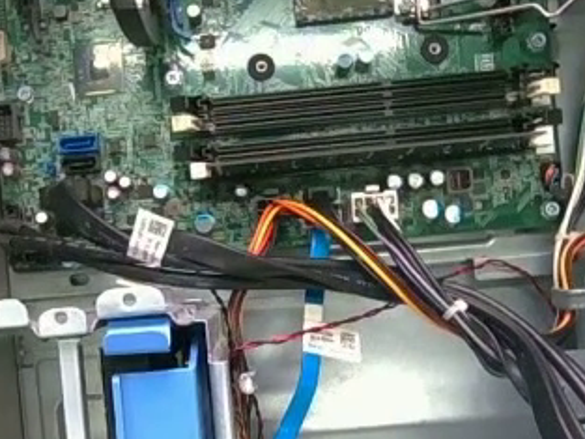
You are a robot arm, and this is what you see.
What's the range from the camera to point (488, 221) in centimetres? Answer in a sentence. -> Point (488, 221) sits about 33.5 cm away.
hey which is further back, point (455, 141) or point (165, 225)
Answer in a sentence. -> Point (455, 141) is deeper.
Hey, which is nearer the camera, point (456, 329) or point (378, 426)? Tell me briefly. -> Going with point (456, 329).
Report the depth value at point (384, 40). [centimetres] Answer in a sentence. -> Point (384, 40) sits about 33.7 cm away.
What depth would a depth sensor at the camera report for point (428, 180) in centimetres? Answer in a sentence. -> That's 33.0 cm.
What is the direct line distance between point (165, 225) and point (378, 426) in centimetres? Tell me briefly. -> Looks like 15.5 cm.
